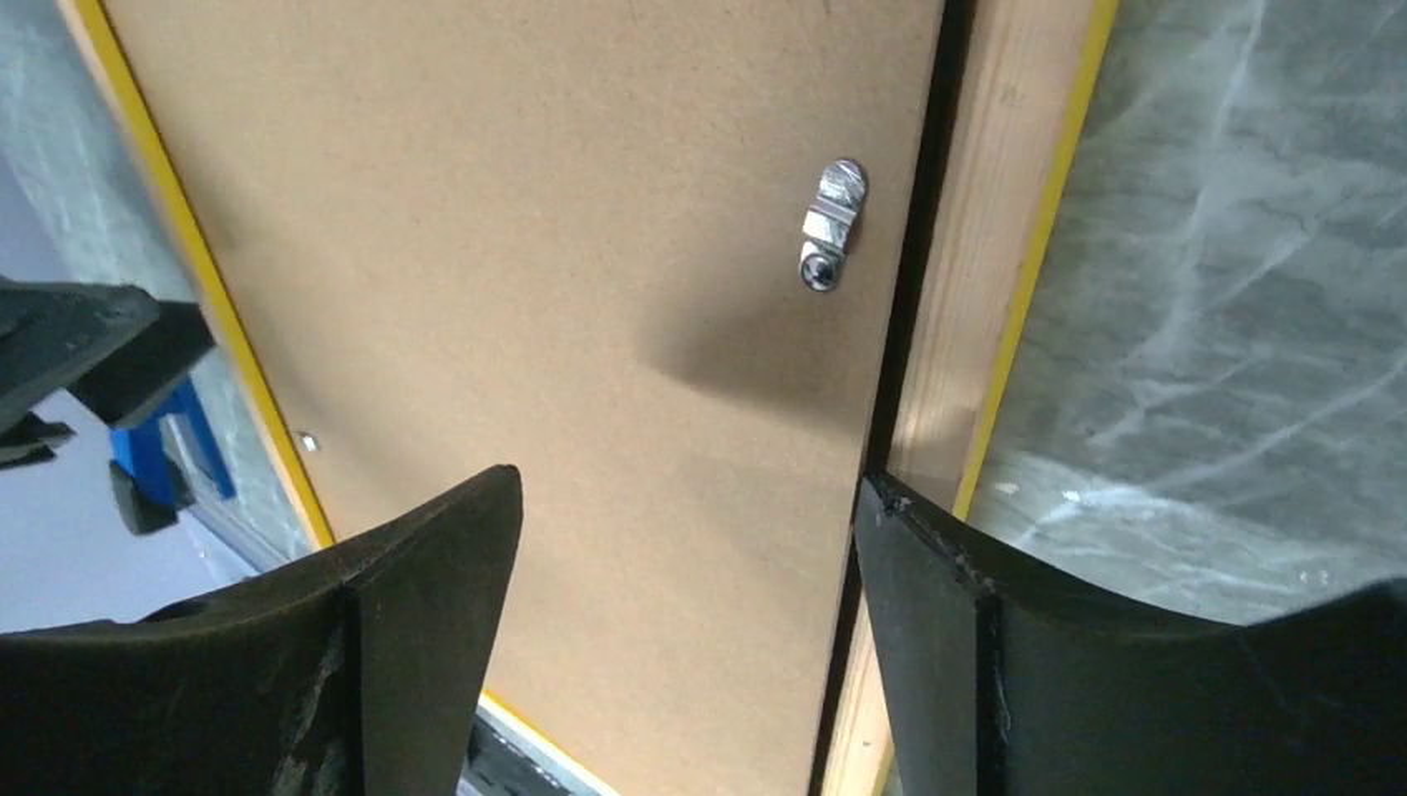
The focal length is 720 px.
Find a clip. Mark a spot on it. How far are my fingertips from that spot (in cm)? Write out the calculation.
Where the fingertips would meet: at (688, 485), depth ≈ 14.9 cm
Clip: at (832, 224), depth ≈ 13.9 cm
Forward = object depth − fingertip depth = 13.9 − 14.9 = -1.0 cm
Right of the fingertips ≈ 2.8 cm
Down from the fingertips ≈ -5.1 cm
Total distance = √(forward² + right² + down²) = √((-1.0)² + 2.8² + (-5.1)²) = 5.9 cm
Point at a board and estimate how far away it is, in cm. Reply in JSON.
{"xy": [550, 249], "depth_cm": 19.0}
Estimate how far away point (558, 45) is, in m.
0.158
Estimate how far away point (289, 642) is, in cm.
6.9
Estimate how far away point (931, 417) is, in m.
0.141
